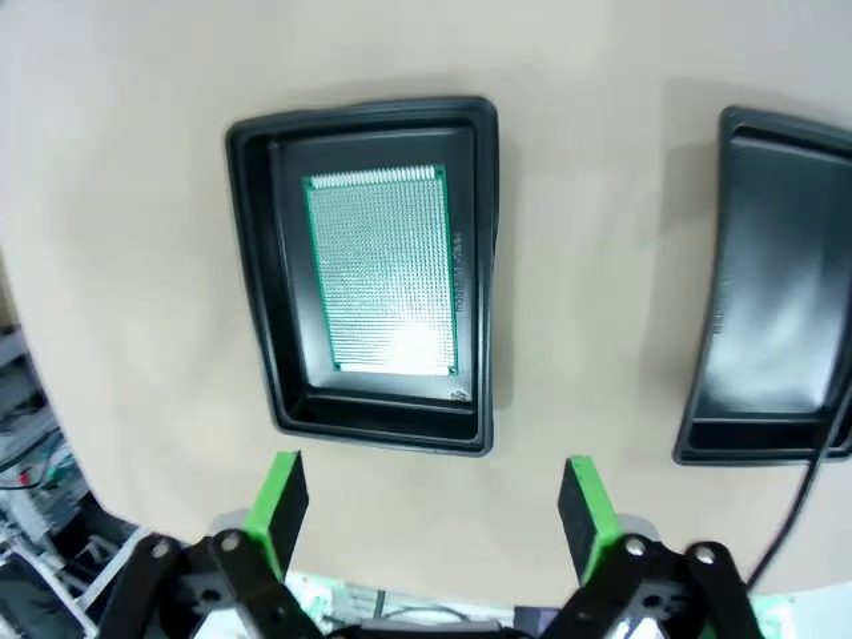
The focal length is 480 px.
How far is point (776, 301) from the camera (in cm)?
21.5
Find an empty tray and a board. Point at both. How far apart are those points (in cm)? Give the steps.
Empty tray: pixel (779, 285), depth ≈ 21.1 cm
Board: pixel (384, 273), depth ≈ 26.5 cm
Offset across the image ≈ 21.9 cm
Depth offset = 26.5 − 21.1 = 5.4 cm
Distance = √(offset across the image² + depth offset²) = √(21.9² + 5.4²) = 22.6 cm
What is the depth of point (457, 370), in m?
0.280
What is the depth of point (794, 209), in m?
0.194
